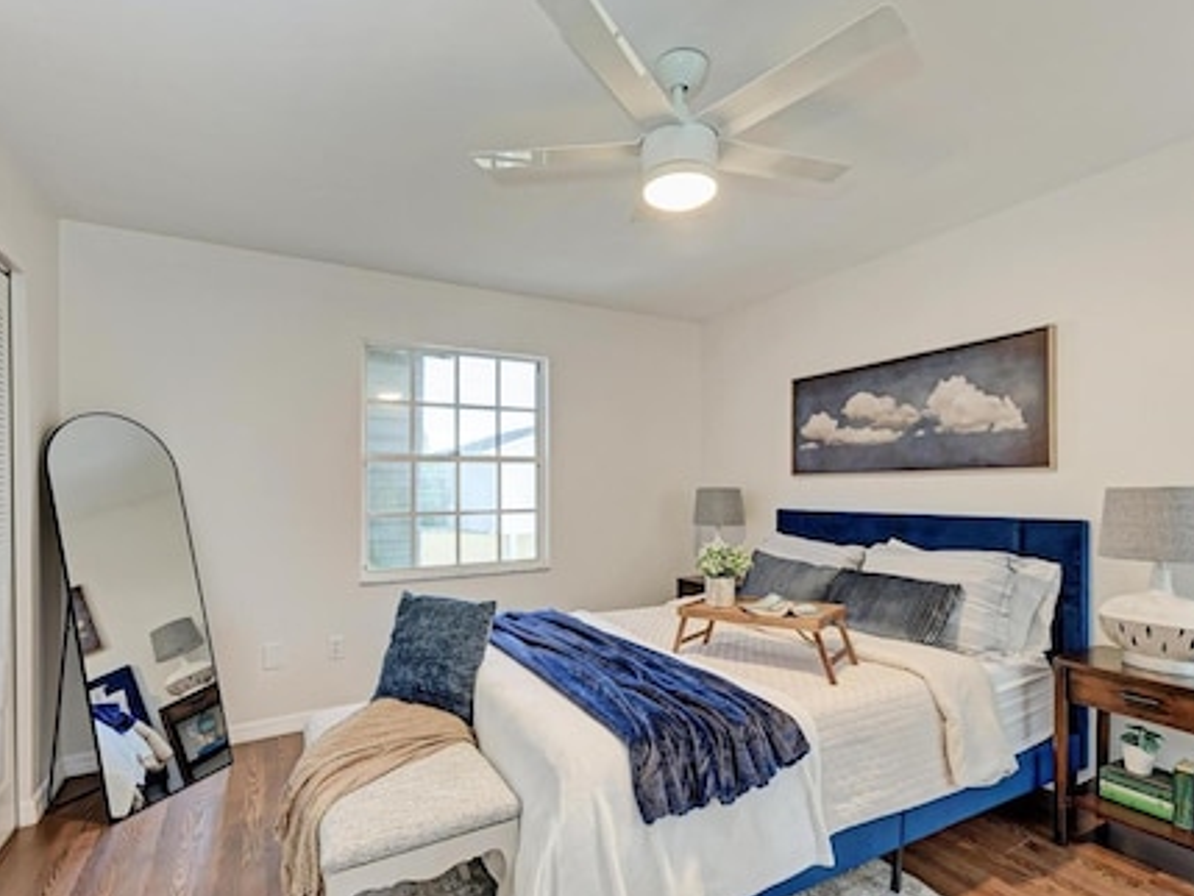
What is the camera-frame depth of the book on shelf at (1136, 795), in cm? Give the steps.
Opposite edges: (1097, 784), (1174, 803)
Real size across the view ≈ 27.4 cm
Size in the image = √((1174 - 1097)² + (803 - 784)²) = 79 px
Focal length ≈ 670 px
Distance from the camera = focal length × real size / size in the image = 670 × 27.4 / 79 = 232.4 cm
